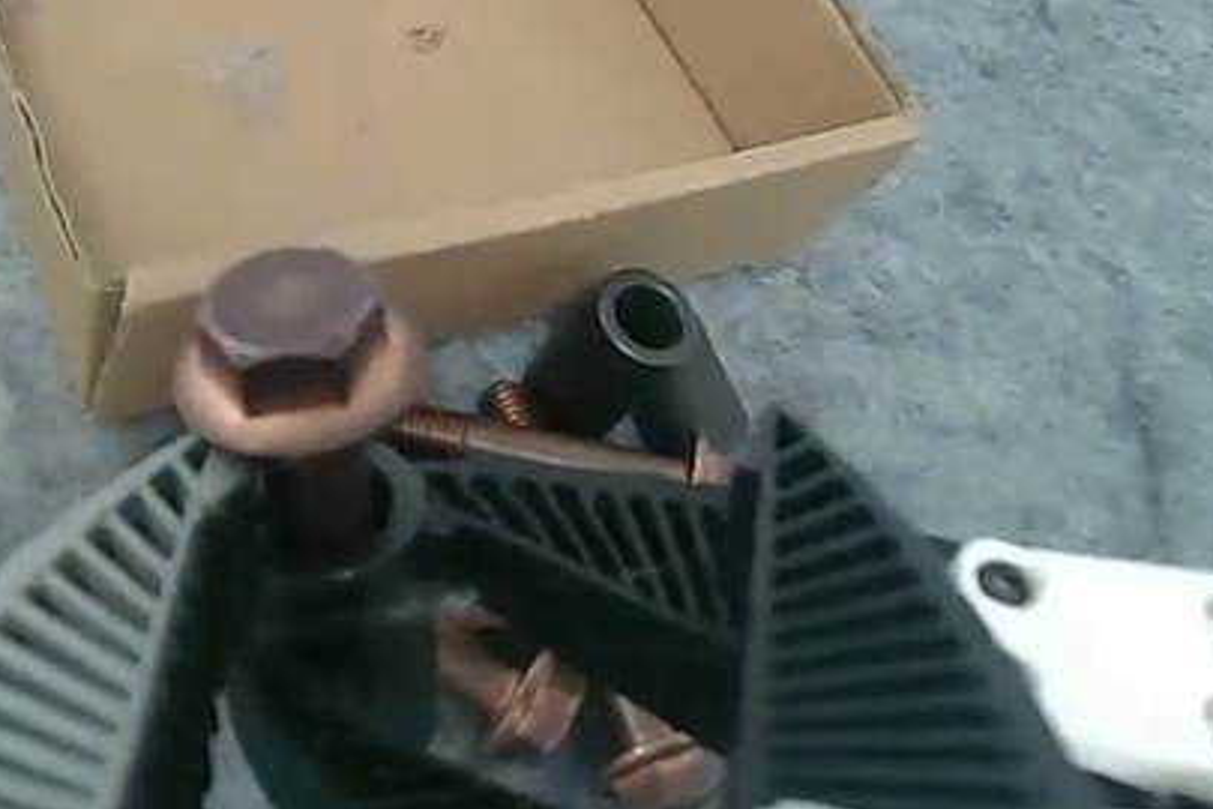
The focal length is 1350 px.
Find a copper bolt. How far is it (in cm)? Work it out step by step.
Position in the image: (301, 352)
Opposite edges: (243, 454), (407, 318)
Size in the image = √((407 − 243)² + (454 − 318)²) = 213 px
Physical size ≈ 1.9 cm
Distance from the camera = focal length × physical size ÷ size in the image = 1350 × 1.9 ÷ 213 = 12.0 cm
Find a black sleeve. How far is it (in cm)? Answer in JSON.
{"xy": [333, 537], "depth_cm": 12.4}
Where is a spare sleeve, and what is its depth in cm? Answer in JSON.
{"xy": [633, 340], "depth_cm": 23.0}
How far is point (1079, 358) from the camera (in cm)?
30.5
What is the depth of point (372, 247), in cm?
20.4
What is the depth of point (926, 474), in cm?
27.1
